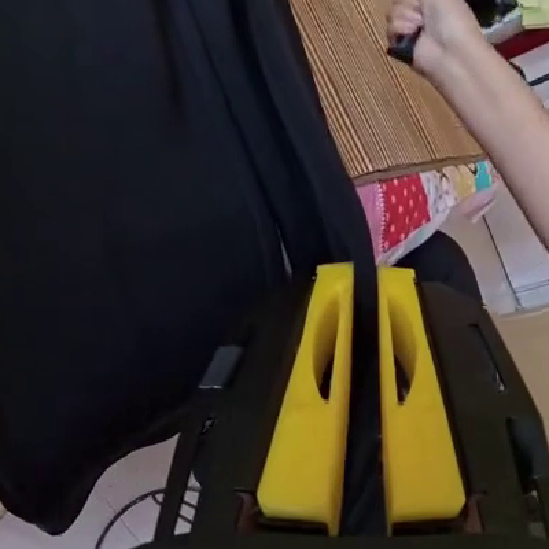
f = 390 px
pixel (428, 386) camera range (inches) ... 3.0
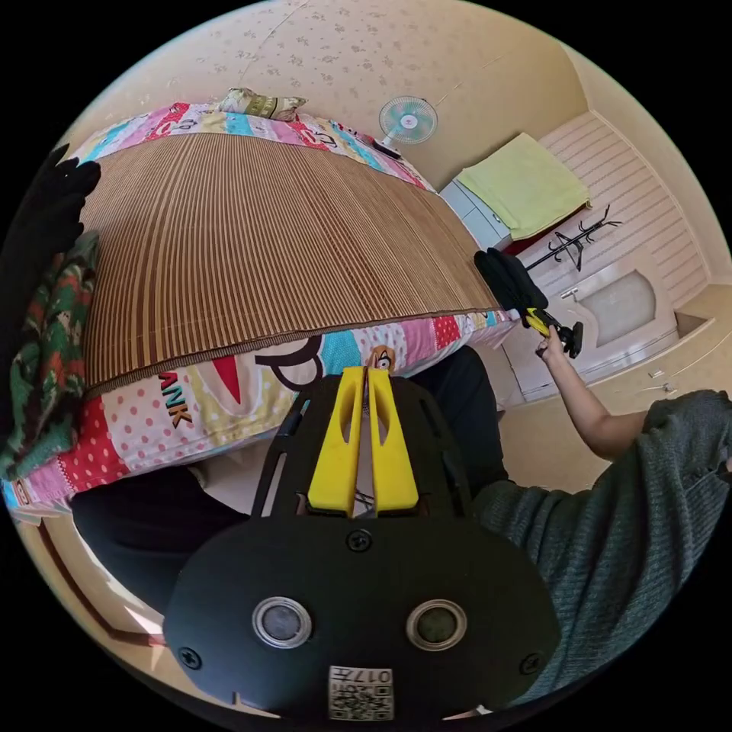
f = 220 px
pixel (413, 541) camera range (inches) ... 1.8
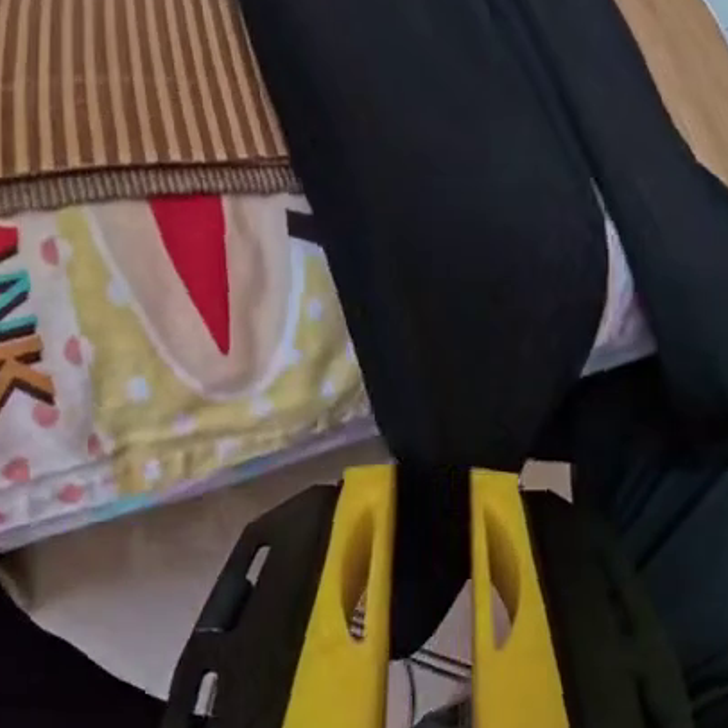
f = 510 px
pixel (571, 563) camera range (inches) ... 3.3
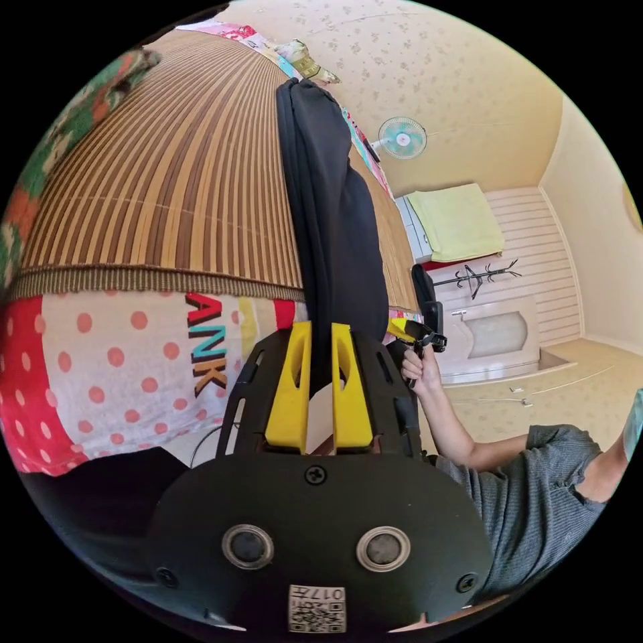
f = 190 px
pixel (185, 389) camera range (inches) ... 2.9
